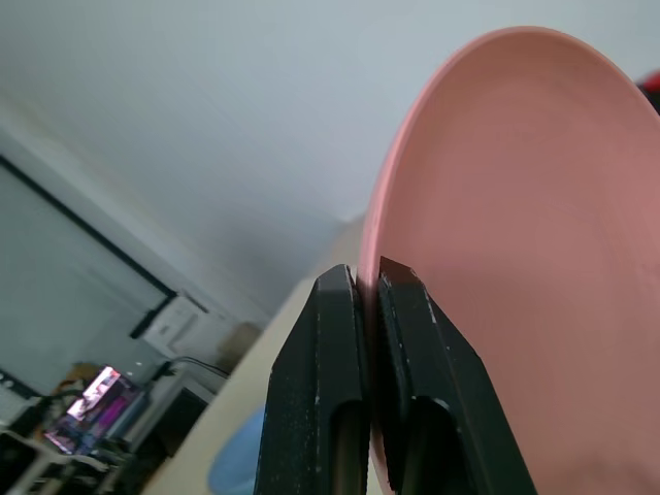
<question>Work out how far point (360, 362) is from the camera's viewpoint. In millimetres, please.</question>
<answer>64 millimetres</answer>
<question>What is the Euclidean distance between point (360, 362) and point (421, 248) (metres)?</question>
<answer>0.058 metres</answer>
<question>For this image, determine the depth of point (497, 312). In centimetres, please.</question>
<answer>13.2 centimetres</answer>
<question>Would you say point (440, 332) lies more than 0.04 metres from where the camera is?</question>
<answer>yes</answer>
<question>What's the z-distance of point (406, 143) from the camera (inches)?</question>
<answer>3.6 inches</answer>
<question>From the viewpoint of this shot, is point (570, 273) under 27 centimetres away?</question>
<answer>yes</answer>
